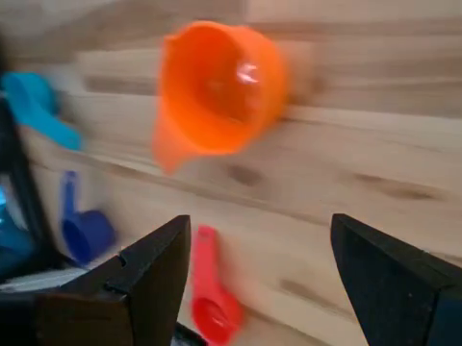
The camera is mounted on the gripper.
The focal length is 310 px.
[request] Does a push to the left in the image carry the blue cup at <31, 99> away from or toward the orange cup at <223, 70>?
[reply] away from
[request] Should the photographer's focus distance for the blue cup at <31, 99> be set farther or nearer compared with that for the orange cup at <223, 70>?
[reply] farther
[request] Using column numbers that increase to the right, is the column of the blue cup at <31, 99> the bigger number compared with the orange cup at <223, 70>?
[reply] no
